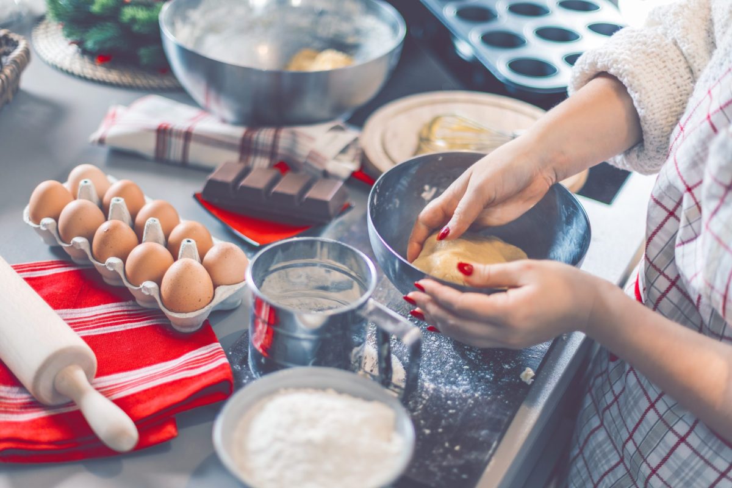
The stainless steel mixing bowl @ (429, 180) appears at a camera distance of 42.0 in.
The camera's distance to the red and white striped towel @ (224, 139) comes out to 48.3 in.
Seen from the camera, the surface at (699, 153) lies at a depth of 34.3 in.
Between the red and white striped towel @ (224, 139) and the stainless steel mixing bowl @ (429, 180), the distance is 11.6 in.
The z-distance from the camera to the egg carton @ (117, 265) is 37.7 in.
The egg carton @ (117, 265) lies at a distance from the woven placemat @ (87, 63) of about 20.8 in.
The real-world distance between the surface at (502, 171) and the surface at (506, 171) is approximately 0.2 in.
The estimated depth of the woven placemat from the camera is 54.6 in.
